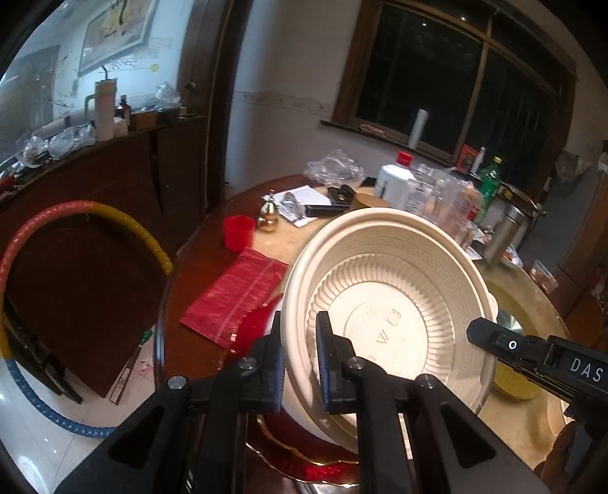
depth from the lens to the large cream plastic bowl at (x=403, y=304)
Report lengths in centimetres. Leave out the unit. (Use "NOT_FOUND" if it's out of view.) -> 15.4
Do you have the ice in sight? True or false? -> false
